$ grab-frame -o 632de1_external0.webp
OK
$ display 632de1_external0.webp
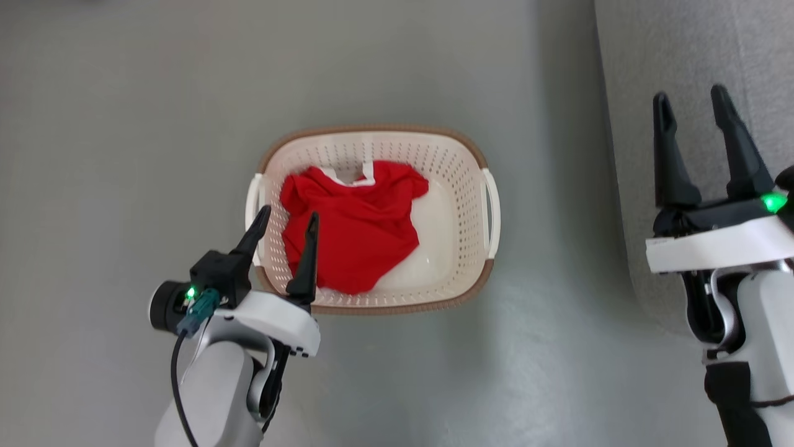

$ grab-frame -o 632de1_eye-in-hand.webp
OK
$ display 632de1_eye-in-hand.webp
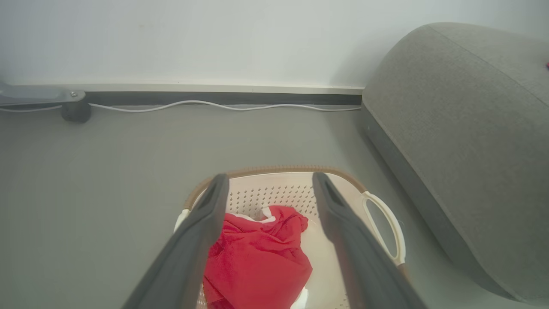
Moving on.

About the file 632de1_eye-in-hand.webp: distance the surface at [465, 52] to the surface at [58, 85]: 92.4 centimeters
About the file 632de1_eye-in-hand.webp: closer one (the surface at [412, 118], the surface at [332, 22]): The surface at [412, 118]
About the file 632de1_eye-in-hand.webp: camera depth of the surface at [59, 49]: 45.1 centimeters
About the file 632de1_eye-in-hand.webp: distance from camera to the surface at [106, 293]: 33.0 centimeters
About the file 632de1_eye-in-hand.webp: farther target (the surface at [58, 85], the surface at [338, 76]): The surface at [338, 76]
